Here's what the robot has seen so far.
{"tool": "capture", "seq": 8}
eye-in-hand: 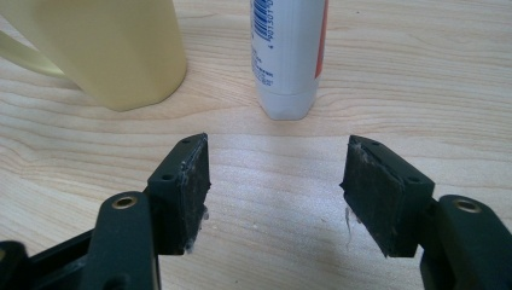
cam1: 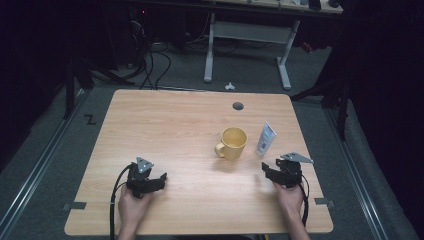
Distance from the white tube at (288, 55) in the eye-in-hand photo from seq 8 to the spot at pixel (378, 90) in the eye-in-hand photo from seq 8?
Approx. 8.2 cm
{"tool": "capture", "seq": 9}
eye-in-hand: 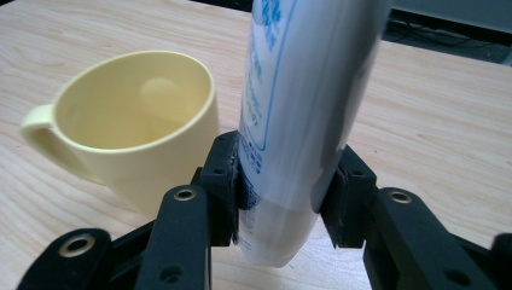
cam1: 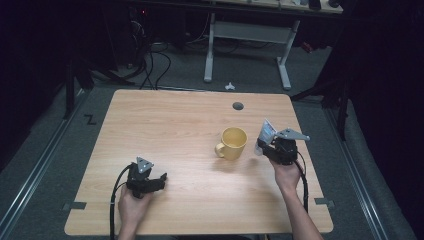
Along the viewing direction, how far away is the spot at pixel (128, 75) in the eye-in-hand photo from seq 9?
Approx. 17.1 cm
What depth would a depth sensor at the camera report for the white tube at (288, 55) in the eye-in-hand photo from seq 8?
Approx. 12.0 cm
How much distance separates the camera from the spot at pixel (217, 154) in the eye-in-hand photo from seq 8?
Approx. 15.4 cm
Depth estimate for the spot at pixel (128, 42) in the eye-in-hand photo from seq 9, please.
Approx. 37.1 cm
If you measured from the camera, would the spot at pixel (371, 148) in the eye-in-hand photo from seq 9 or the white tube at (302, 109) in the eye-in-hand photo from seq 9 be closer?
The white tube at (302, 109) in the eye-in-hand photo from seq 9
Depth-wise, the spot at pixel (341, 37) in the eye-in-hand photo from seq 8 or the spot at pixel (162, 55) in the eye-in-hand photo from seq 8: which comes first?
The spot at pixel (162, 55) in the eye-in-hand photo from seq 8
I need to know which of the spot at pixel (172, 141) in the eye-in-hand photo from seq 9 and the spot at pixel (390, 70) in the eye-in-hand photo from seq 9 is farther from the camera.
The spot at pixel (390, 70) in the eye-in-hand photo from seq 9
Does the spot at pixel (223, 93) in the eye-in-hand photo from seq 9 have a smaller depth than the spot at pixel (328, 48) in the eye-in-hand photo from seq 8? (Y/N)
N
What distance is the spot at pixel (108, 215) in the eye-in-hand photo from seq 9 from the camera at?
Approx. 20.6 cm
